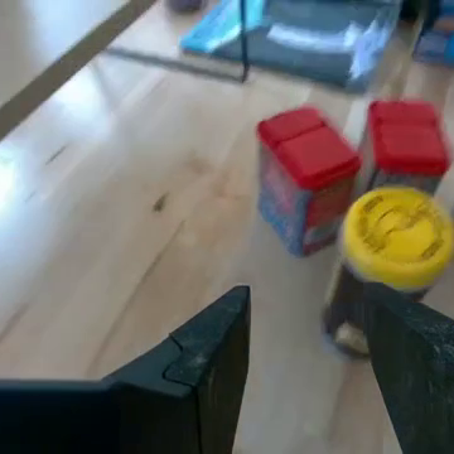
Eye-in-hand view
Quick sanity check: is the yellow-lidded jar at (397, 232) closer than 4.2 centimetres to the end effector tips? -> no
